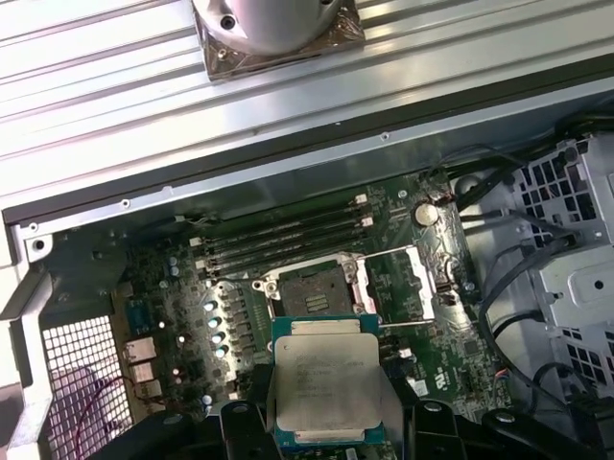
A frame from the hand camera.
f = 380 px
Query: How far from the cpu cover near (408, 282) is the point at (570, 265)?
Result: ~4.8in
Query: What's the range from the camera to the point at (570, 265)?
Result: ~10.0in
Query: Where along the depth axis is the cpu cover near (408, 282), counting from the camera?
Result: ~13.3in
